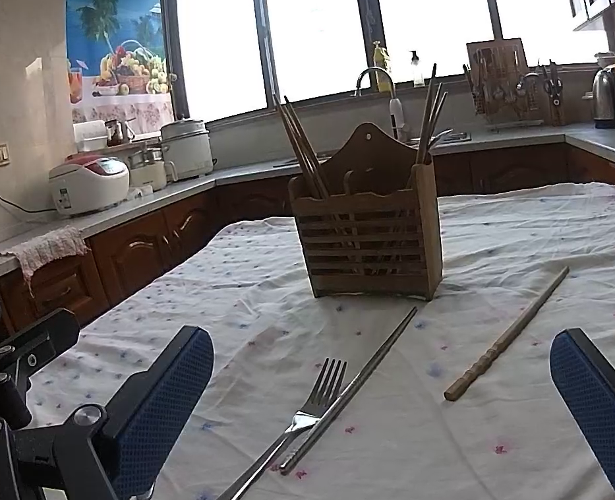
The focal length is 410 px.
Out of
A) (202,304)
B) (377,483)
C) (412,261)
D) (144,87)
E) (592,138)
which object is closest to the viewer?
(377,483)

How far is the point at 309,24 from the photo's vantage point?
208.3 centimetres

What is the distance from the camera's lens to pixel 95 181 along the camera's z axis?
138.0 centimetres

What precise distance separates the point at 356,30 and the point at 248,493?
2256 mm

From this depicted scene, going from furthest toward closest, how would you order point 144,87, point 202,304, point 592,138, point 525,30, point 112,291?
point 144,87, point 525,30, point 112,291, point 592,138, point 202,304

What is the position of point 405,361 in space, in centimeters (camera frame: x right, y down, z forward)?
(7.6, 9.1, 31.2)

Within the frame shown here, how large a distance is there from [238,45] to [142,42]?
0.632m

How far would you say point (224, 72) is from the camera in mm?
2358

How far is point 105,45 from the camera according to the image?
6.133 ft

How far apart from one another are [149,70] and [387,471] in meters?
2.582

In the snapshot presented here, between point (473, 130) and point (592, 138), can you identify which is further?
point (473, 130)

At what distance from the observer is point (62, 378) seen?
37.0 cm

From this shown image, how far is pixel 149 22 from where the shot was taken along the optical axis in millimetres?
2183

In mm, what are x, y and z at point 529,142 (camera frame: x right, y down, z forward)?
(762, -368, 1217)

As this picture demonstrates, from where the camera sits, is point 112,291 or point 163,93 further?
point 163,93

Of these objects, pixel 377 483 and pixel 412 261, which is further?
pixel 412 261

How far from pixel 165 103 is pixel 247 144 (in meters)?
0.652

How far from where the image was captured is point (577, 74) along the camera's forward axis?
56.51 inches

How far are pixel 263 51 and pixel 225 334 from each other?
7.194ft

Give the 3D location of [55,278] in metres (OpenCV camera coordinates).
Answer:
(-0.730, 0.098, 1.001)

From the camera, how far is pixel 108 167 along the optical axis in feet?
4.728

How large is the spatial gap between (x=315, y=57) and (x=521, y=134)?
4.311ft

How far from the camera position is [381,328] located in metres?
0.368
